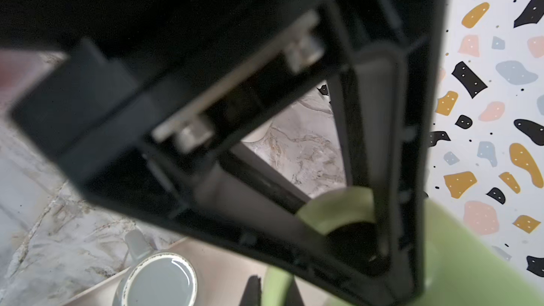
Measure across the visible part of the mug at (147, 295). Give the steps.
Real size ~ 5.9 cm
Endpoints: (116, 289), (195, 304)
Size in the image = sqrt((195 - 116)**2 + (304 - 289)**2) = 80 px
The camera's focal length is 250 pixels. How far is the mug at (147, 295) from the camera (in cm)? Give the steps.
Distance from the camera = focal length * real size / size in the image = 250 * 5.9 / 80 = 18.4 cm
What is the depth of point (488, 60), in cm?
37.1
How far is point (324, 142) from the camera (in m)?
0.495
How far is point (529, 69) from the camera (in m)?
0.343
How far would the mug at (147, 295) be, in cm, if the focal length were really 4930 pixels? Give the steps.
Distance from the camera = focal length * real size / size in the image = 4930 * 5.9 / 80 = 363.6 cm
